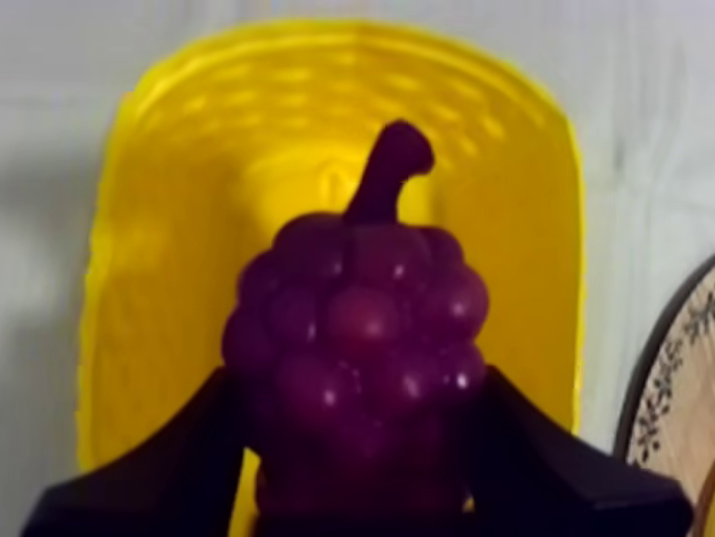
Looking at this photo, is point (612, 62) or point (316, 324) farther from where the picture was taken?
Point (612, 62) is farther.
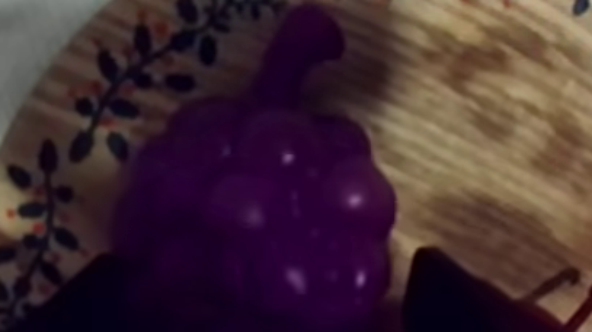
Looking at this photo, is point (143, 286) or point (101, 120) farther from where the picture was taken?
Point (101, 120) is farther.
